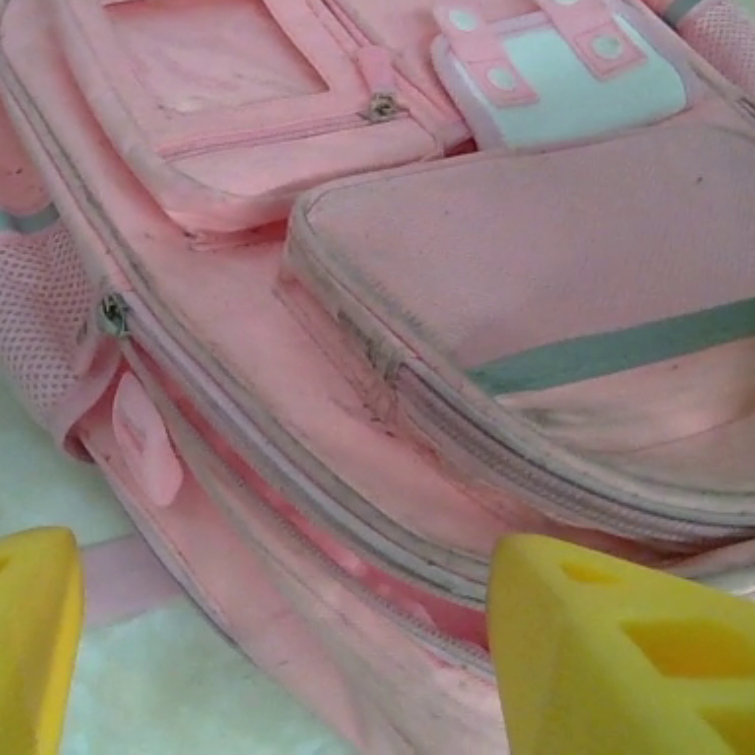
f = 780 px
- How far past the fingertips, in the pointing direction, is the grey strip at (596, 355)? I need it in mm. Reply in plain English.
- 96 mm.
- How far past the fingertips, in the pointing direction, is the backpack at (403, 221)? I need it in mm. Reply in plain English.
- 140 mm.
- gripper axis vs the backpack at (403, 221): inside 20 mm?
- No.
